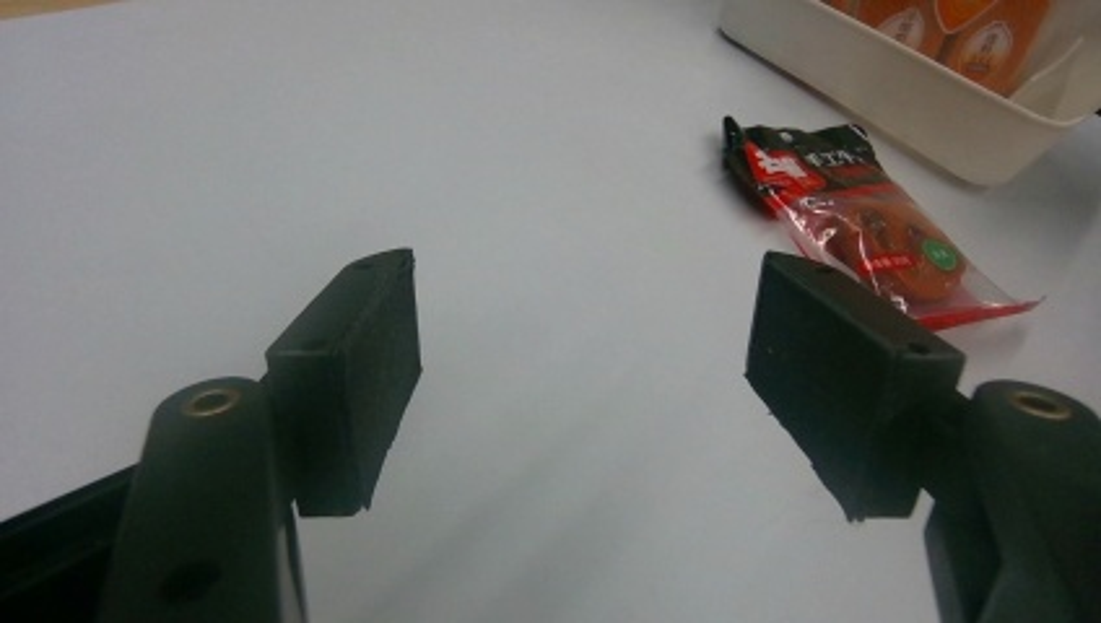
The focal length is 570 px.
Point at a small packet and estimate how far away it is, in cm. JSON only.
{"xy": [860, 229], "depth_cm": 26.2}
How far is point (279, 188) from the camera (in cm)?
23.4
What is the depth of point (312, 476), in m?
0.078
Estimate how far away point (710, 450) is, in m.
0.200
